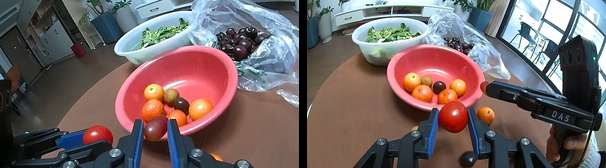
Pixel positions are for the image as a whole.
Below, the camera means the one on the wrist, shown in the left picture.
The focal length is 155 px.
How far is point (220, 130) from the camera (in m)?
0.197
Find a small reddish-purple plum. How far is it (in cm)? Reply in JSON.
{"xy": [155, 128], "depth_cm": 12.3}
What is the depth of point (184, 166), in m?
0.072
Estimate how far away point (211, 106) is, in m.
0.202
